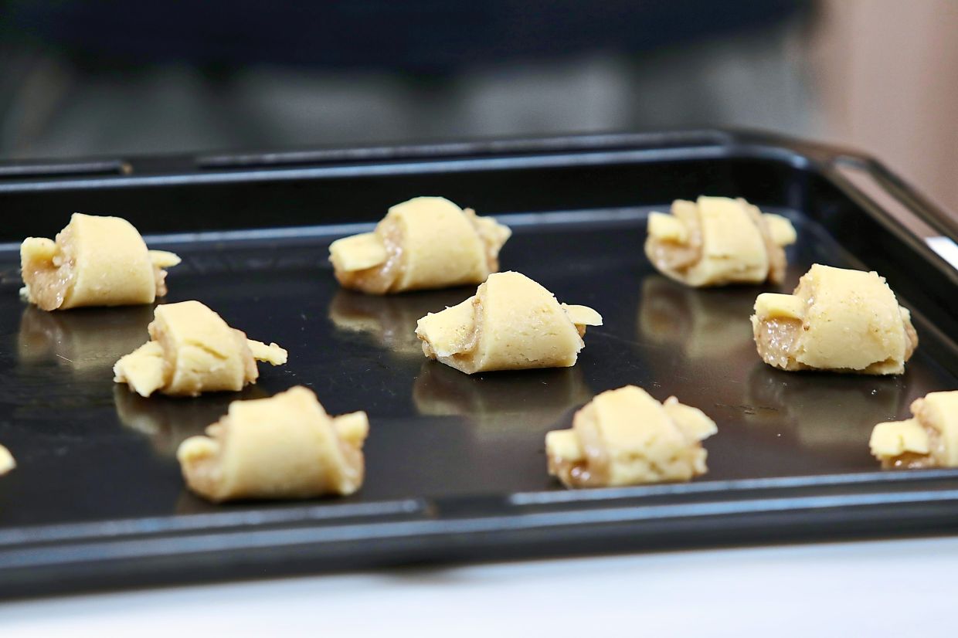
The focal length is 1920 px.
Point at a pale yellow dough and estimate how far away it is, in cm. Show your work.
Location: (276, 451)
Endpoints: (180, 461), (364, 439)
Size in pixels = sqrt((364 - 180)^2 + (461 - 439)^2) = 185 px
Actual size: about 5.2 cm
Distance from the camera = focal length * actual size / size in pixels = 1920 * 5.2 / 185 = 54.0 cm
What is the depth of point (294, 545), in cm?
50.1
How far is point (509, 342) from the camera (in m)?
0.633
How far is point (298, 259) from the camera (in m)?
0.746
